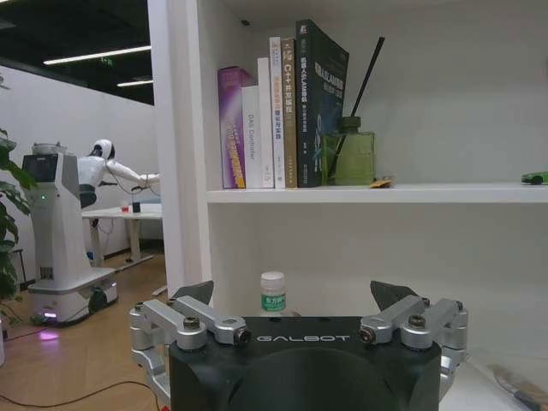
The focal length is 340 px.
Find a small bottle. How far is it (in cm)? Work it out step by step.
Pixel: (274, 293)
Endpoints: (272, 271), (274, 311)
Size in pixels = √((274 − 272)² + (311 − 271)²) = 40 px
True size ≈ 6.5 cm
Distance from the camera = focal length × true size / size in pixels = 340 × 6.5 / 40 = 55.2 cm
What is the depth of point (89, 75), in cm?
617.5
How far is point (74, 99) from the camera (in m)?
4.085
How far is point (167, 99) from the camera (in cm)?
80.4
